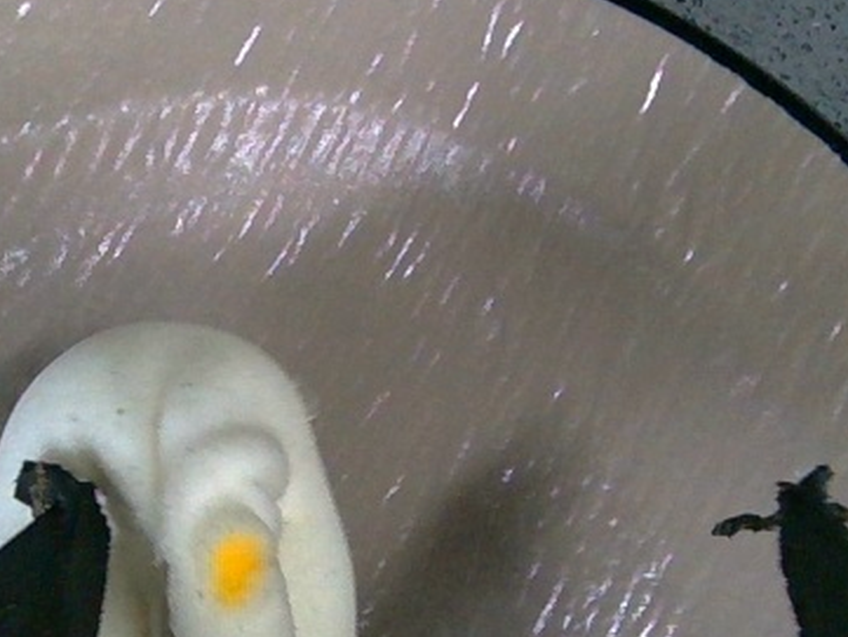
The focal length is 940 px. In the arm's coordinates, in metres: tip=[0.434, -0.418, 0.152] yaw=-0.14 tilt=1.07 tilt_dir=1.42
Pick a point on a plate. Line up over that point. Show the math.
Plate: at (576, 283)
Spot straight below the gripper: (402, 604)
Error right in the image ≈ 0.027 m
Error up in the image ≈ 0.048 m
Image right, in the arm's axes = (cos(yaw), sin(yaw)) = (cos(-0.14), sin(-0.14)) = (0.990, -0.140)
Image up, in the arm's axes = (-sin(yaw), cos(yaw)) = (0.140, 0.990)
Move = error right × image right + error up × image up = 0.027 × (0.990, -0.140) + 0.048 × (0.140, 0.990) = (0.033, 0.044) m
Goal = tip + move = (0.434, -0.418) + (0.033, 0.044) = (0.467, -0.374) m
Length of the move = √(0.033² + 0.044²) = 0.055 m
Lined up before the move (within 0.02 m)? 0.055 ≥ 0.02, so no
